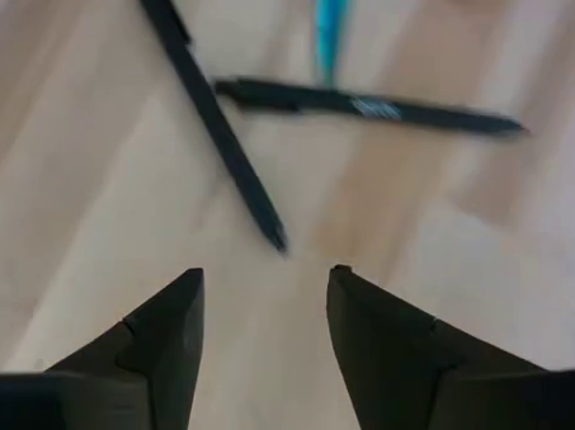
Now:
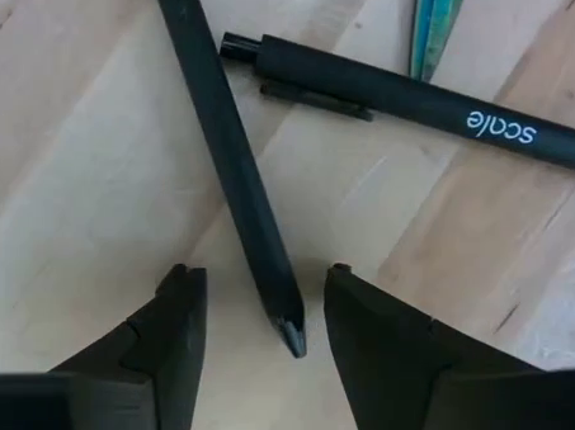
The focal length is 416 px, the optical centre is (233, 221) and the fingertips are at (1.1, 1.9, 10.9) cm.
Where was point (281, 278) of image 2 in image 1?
[264, 199]
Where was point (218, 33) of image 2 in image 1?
[211, 79]
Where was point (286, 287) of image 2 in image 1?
[266, 205]
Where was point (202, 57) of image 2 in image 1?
[204, 93]
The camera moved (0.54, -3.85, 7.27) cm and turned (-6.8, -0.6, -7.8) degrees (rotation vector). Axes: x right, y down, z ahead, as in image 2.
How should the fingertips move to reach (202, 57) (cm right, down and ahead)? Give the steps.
Same point in image 1: (204, 93)
Lens distortion: small
With the camera's turn undone = (204, 93) rotated by (6.8, 0.6, 7.8) degrees = (229, 34)
Disparity in x = 229 - 202 = 27 px
Pixels from centre = 229 - 233 = -4 px
Depth = (focal length × move right - pixels from centre × move ahead) / disparity = (416 × 0.54 - (-4) × 7.27) / 27 = (224.64 - (-29.08)) / 27 = 253.72 / 27 = 9.4 cm
Right of the camera = (x - centre x) × depth / focal length = (202 - 233) × 9.4 / 416 = -0.7 cm
Down from the camera = (y - centre y) × depth / focal length = (57 - 221) × 9.4 / 416 = -3.7 cm
From the fingertips = (right, down, depth) - fingertips = (-0.7, -3.7, 9.4) - (1.1, 1.9, 10.9) = (-1.8, -5.6, -1.5) cm
Between the fingers? no
